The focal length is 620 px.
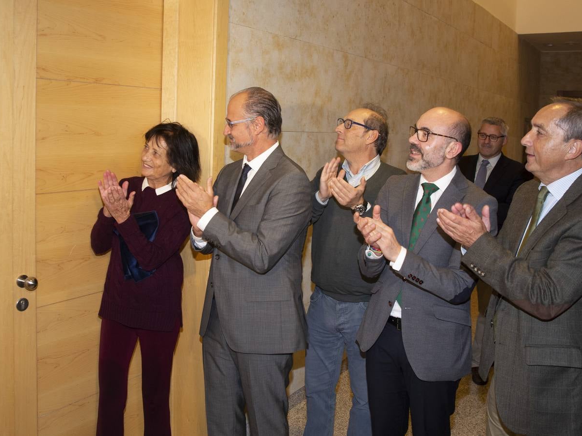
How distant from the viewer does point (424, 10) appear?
553 cm

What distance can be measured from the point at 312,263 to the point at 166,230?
82 centimetres

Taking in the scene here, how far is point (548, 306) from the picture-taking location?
88.9 inches

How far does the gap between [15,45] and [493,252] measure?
212 centimetres

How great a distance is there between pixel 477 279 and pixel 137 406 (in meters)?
1.96

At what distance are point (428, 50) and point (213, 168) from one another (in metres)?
3.24

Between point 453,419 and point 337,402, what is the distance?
29.8 inches

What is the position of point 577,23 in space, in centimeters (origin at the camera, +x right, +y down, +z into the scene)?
(374, -254, 818)

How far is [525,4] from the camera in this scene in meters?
8.42

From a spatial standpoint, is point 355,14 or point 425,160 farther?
point 355,14

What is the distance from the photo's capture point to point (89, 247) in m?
3.06

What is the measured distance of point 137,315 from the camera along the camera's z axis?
294cm

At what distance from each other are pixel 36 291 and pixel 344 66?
8.57 ft

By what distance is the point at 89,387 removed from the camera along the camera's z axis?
3.13 metres

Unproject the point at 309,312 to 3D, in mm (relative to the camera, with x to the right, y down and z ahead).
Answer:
(102, 524, 3403)

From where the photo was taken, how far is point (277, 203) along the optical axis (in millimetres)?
2691

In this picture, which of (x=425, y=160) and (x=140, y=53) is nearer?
(x=425, y=160)

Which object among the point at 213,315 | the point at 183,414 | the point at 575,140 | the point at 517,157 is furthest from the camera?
the point at 517,157

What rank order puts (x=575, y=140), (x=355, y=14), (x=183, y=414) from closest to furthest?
1. (x=575, y=140)
2. (x=183, y=414)
3. (x=355, y=14)

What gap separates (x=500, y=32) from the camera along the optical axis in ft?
25.4

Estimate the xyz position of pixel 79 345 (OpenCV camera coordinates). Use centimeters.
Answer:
(-106, 64, 305)

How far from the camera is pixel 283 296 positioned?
8.96 feet

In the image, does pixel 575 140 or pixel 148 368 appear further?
pixel 148 368
